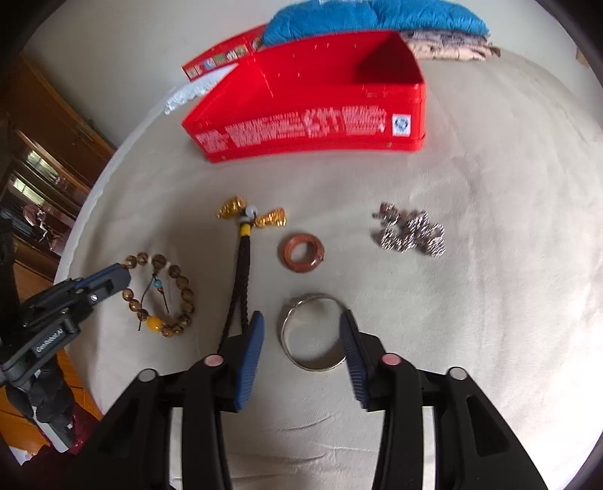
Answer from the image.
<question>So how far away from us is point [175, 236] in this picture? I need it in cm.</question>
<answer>Around 22.2 centimeters.</answer>
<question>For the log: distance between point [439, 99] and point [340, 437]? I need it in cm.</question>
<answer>I'd say 34.5 centimeters.</answer>
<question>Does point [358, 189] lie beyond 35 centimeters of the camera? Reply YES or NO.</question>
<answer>NO</answer>
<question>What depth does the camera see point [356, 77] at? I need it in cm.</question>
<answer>I'd estimate 25.9 centimeters.</answer>
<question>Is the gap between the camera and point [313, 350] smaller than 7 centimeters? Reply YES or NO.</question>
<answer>NO</answer>
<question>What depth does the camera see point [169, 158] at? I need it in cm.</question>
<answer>Approximately 31.4 centimeters.</answer>
